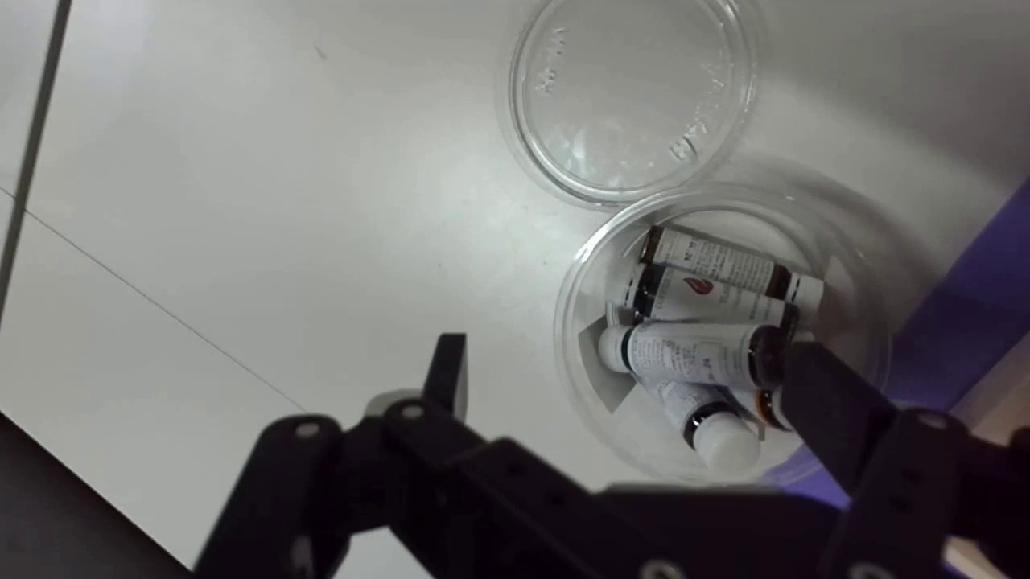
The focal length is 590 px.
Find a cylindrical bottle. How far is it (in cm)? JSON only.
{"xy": [710, 425], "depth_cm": 22.9}
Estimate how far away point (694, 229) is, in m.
0.284
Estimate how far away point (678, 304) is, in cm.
24.9
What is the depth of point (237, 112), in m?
0.361
